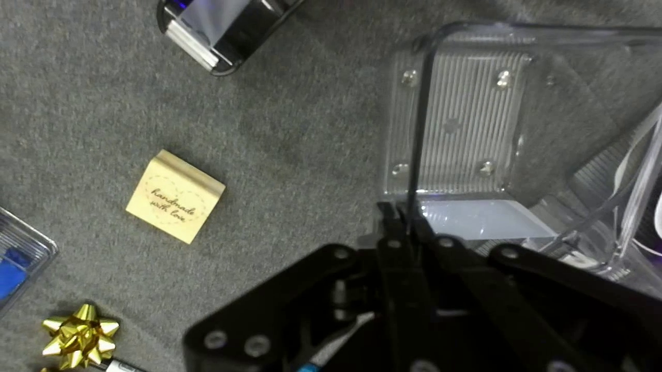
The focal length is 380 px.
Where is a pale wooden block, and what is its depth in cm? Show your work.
Location: (178, 192)
Edges: (141, 177), (207, 216)
Span in pixels = √((207 − 141)² + (216 − 177)²) = 77 px
Physical span ≈ 5.4 cm
Depth = focal length × physical span ÷ span in pixels = 380 × 5.4 ÷ 77 = 26.6 cm
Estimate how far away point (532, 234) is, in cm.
28.1
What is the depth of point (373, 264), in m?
0.123
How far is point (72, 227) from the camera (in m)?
0.320
